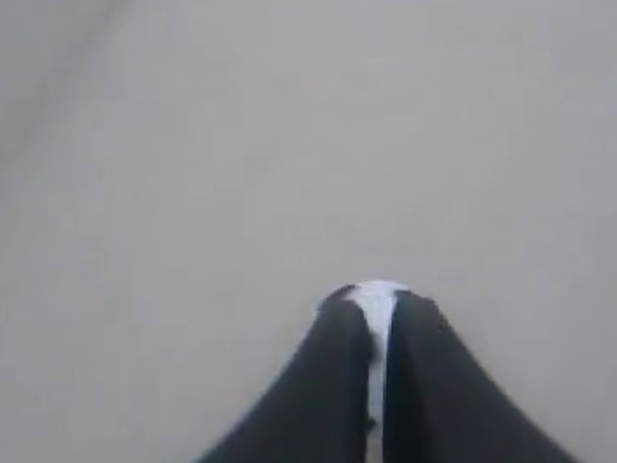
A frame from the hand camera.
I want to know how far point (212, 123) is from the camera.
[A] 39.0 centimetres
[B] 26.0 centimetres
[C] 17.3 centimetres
B
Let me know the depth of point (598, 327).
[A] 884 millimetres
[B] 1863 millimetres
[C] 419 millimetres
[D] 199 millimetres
D
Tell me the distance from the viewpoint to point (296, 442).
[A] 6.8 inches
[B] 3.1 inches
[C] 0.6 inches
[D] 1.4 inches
B
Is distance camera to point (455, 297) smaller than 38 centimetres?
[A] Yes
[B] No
A
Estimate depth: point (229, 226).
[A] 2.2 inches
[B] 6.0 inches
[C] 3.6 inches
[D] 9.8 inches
D
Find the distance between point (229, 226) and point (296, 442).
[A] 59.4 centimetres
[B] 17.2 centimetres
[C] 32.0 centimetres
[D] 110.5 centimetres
B
